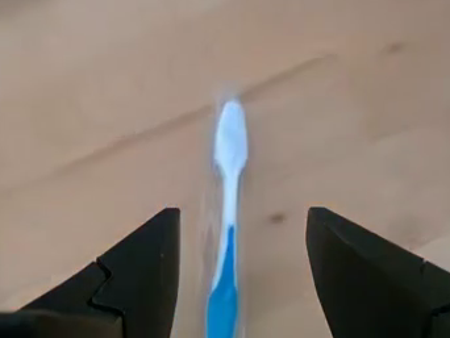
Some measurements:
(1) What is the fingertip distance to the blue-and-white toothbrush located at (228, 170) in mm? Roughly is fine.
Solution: Something like 77 mm.
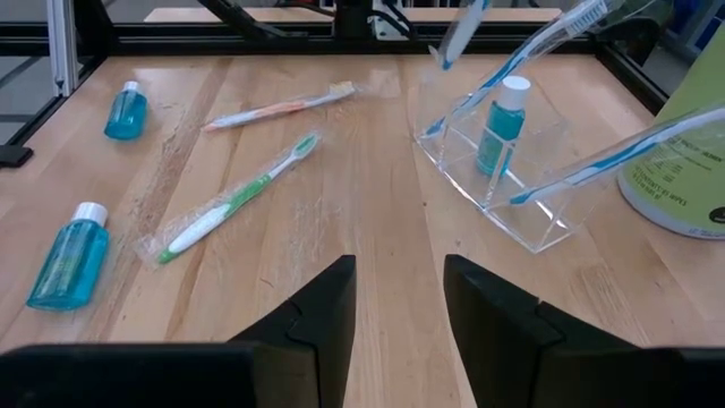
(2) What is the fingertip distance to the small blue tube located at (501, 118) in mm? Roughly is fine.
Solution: Something like 242 mm.
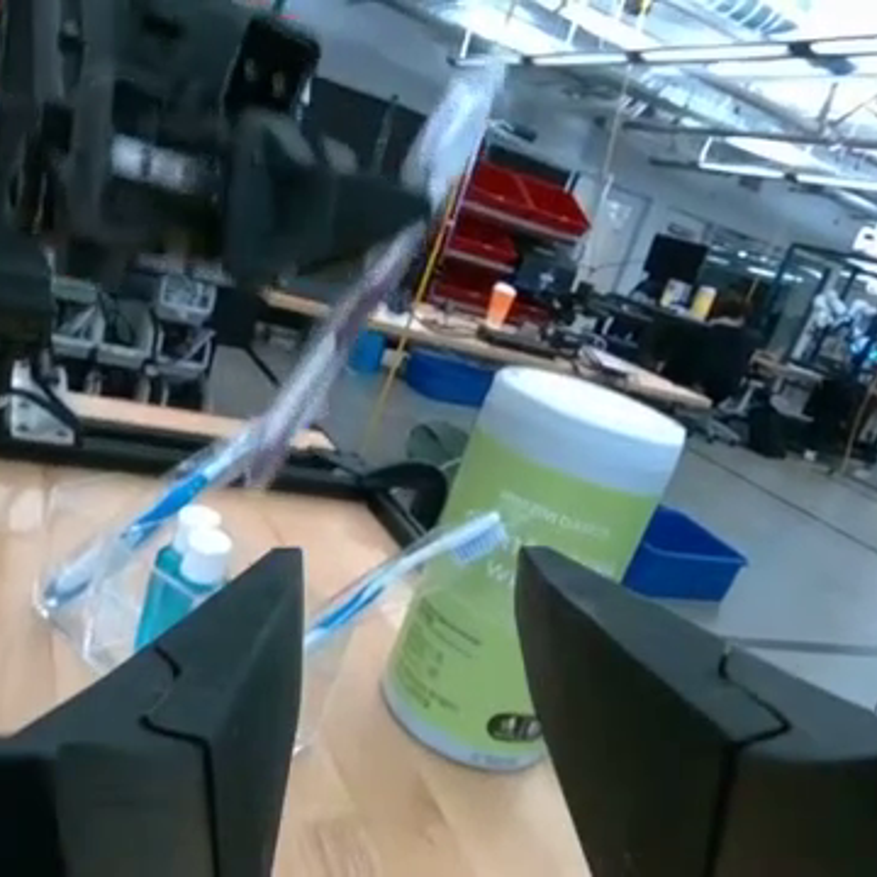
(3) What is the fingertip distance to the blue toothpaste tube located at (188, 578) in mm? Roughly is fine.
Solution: Something like 309 mm.
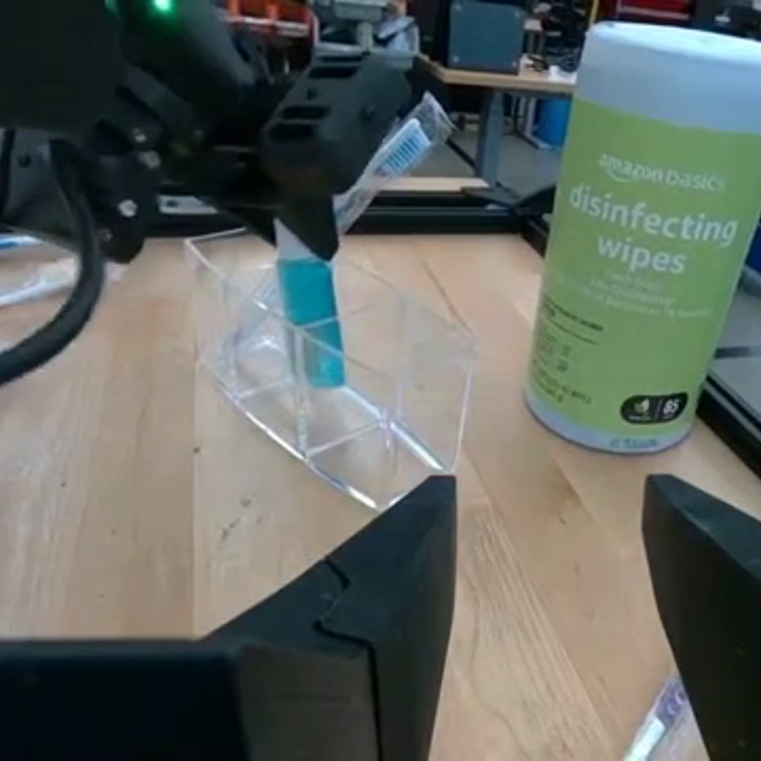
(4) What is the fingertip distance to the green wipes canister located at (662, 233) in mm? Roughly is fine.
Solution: Something like 240 mm.
